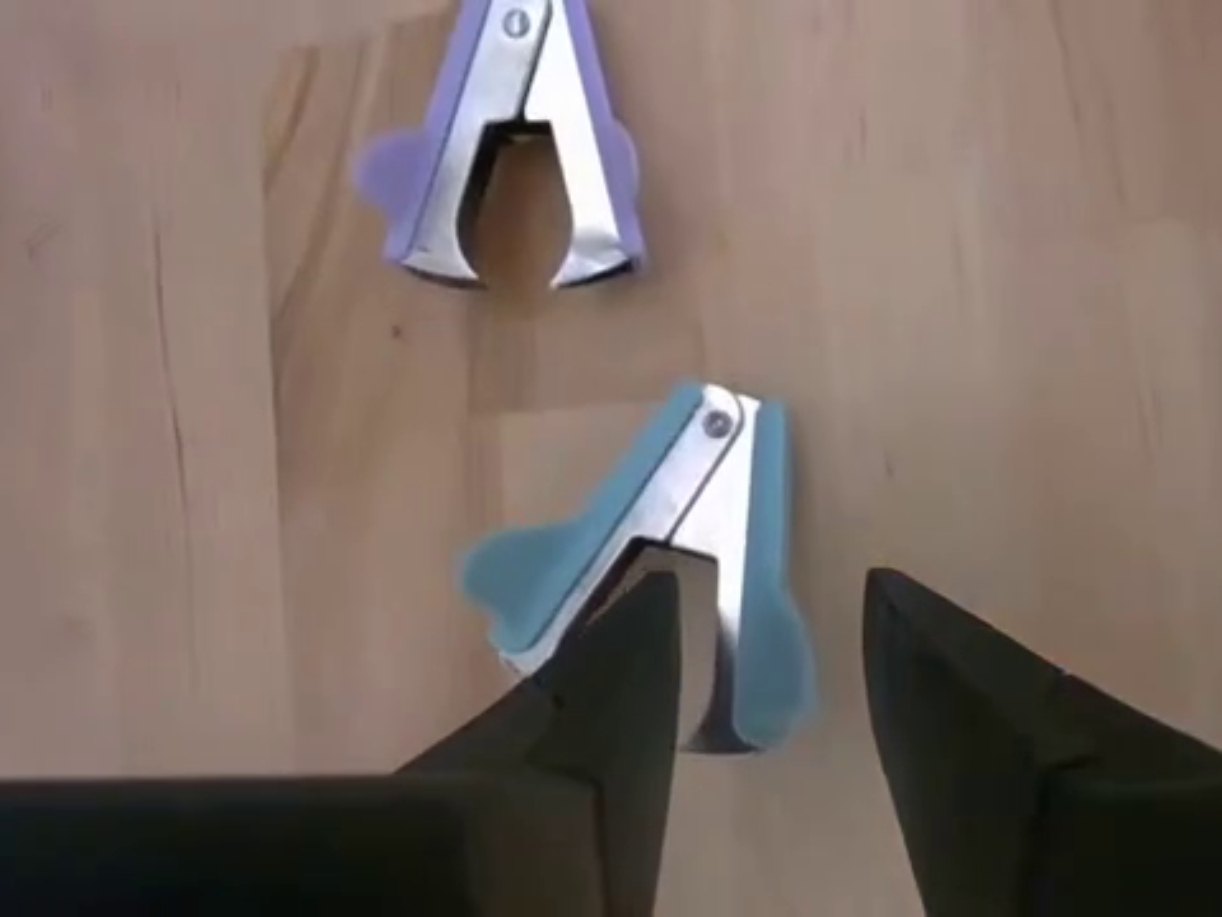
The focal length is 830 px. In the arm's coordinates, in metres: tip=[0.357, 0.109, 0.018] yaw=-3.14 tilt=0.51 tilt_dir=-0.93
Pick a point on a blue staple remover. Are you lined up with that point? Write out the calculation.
Blue staple remover: pixel (660, 546)
Spot straight below the gripper: (805, 593)
Gap right in the picture: about -0.022 m
Gap up in the picture: about 0.007 m
Picture right, in the arm's axes = (cos(yaw), sin(yaw)) = (cos(-3.14), sin(-3.14)) = (-1.000, -0.002)
Picture up, in the arm's axes = (-sin(yaw), cos(yaw)) = (0.002, -1.000)
Move = gap right * picture right + gap up * picture up = -0.022 * (-1.000, -0.002) + 0.007 * (0.002, -1.000) = (0.022, -0.007) m
Target = tip + move = (0.357, 0.109) + (0.022, -0.007) = (0.379, 0.102) m
Length of the move = sqrt(0.022^2 + (-0.007)^2) = 0.023 m
Lined up (within 0.02 m)? 0.023 >= 0.02, so no
